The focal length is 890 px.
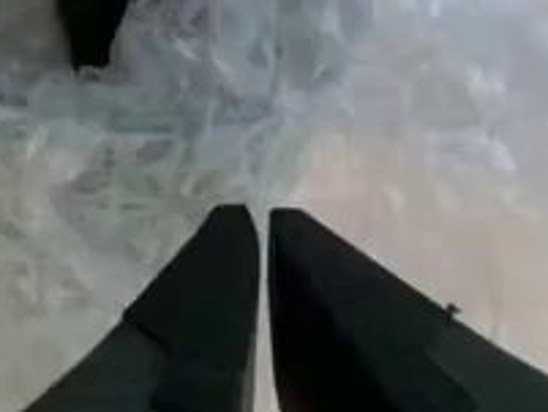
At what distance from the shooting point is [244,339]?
7.4 centimetres

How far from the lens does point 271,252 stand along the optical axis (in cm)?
9.6

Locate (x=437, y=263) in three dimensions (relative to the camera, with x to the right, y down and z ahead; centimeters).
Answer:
(4.6, 1.6, 26.3)

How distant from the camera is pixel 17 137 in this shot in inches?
9.89

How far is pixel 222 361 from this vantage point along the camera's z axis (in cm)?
6.9

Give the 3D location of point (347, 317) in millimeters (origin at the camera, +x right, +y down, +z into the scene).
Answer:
(6, 9, 77)

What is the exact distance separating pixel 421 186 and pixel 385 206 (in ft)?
0.05

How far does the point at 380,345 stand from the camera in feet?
0.24

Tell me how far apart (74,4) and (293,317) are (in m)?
0.08

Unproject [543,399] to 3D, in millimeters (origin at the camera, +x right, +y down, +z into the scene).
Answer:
(19, 13, 66)

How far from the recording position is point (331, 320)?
78mm

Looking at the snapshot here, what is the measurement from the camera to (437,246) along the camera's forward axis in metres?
0.27

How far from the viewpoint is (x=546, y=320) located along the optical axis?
0.26 meters

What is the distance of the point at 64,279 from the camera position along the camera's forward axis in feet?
0.75

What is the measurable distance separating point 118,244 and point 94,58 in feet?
0.32
